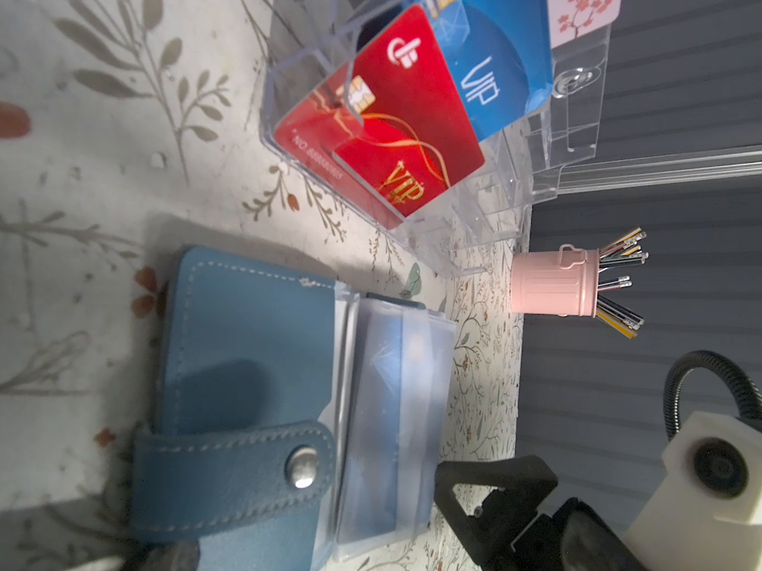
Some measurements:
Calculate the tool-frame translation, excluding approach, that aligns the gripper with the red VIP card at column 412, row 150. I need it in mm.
right: 15 millimeters and up: 80 millimeters
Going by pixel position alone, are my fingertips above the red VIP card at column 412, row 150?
no
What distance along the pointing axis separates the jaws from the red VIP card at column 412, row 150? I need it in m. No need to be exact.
0.10 meters
